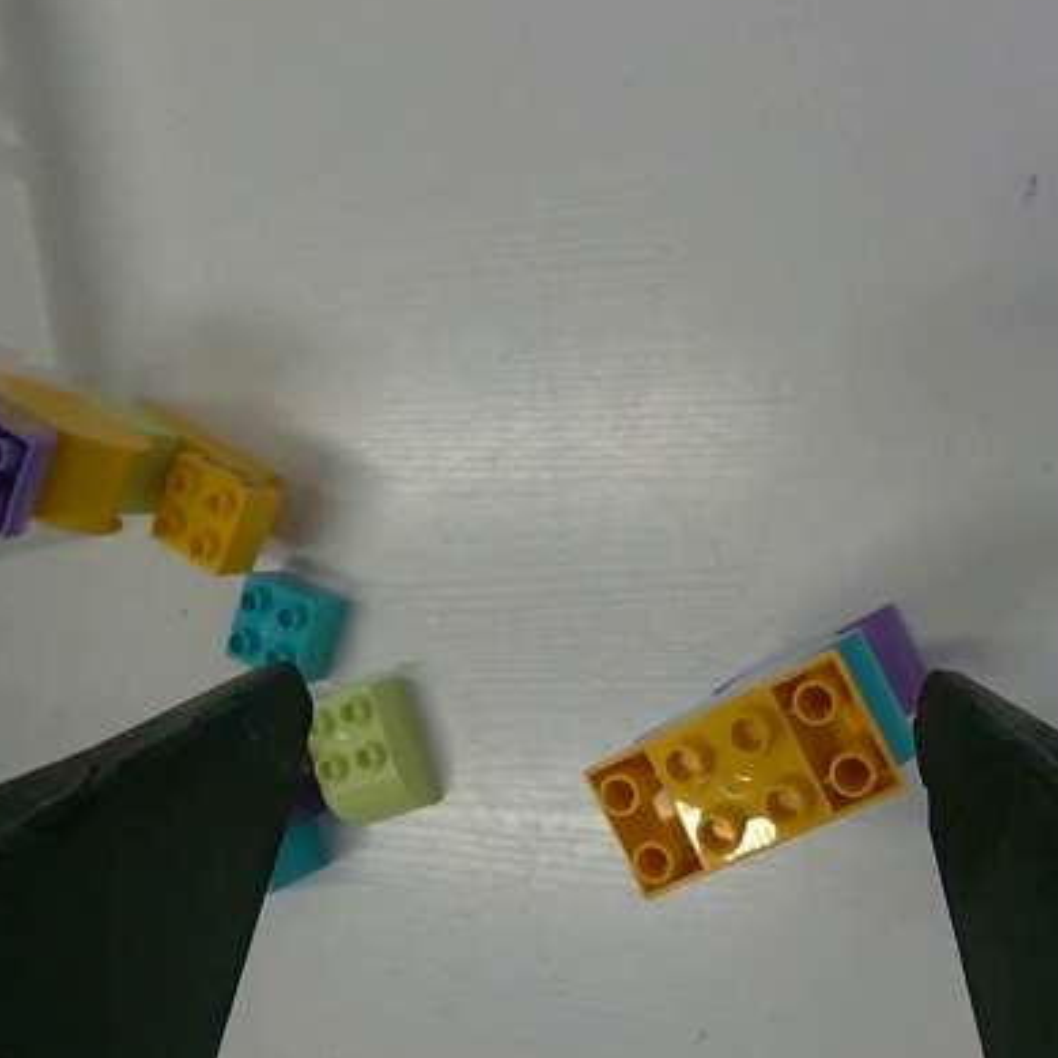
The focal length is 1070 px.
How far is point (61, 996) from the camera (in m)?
0.089
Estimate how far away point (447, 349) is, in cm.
36.7
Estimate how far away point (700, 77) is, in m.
0.337
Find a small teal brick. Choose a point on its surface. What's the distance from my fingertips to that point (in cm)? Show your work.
Where the fingertips would meet: pixel (604, 693), depth ≈ 14.9 cm
Small teal brick: pixel (286, 618), depth ≈ 37.2 cm
Forward = object depth − fingertip depth = 37.2 − 14.9 = 22.3 cm
Right of the fingertips ≈ -11.9 cm
Down from the fingertips ≈ 0.2 cm
Total distance = √(forward² + right² + down²) = √(22.3² + (-11.9)² + 0.2²) = 25.3 cm
